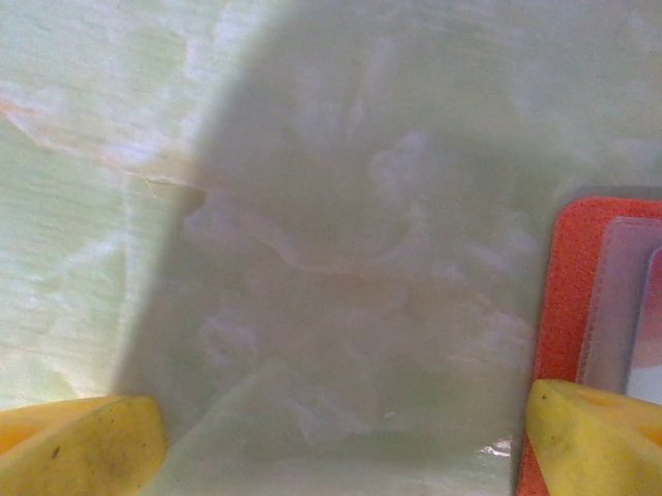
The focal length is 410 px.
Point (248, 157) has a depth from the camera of 3.3 inches.
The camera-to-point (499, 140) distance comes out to 3.5 inches.
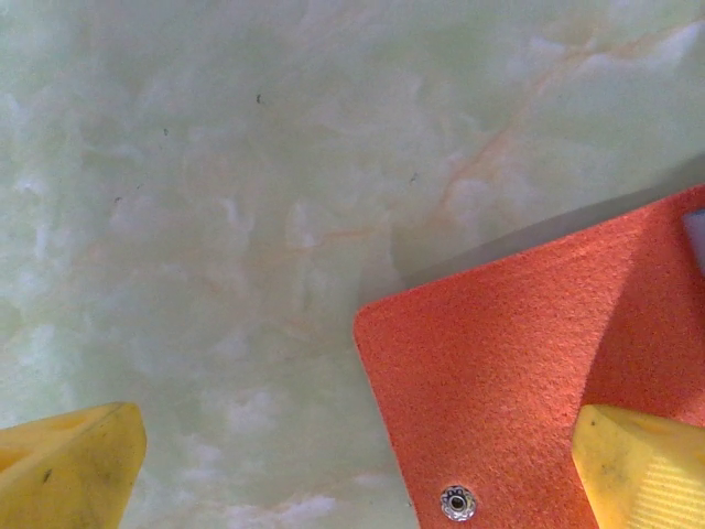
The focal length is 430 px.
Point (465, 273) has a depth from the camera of 3.8 inches.
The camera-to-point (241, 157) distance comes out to 4.4 inches.
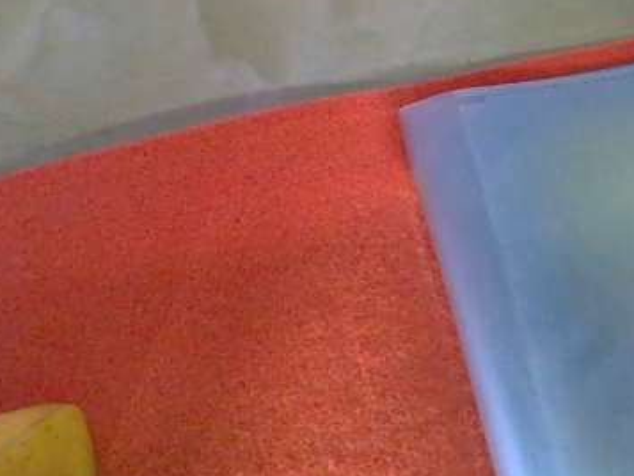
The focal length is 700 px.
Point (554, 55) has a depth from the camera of 4.6 inches.
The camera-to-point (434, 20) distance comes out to 4.6 inches.
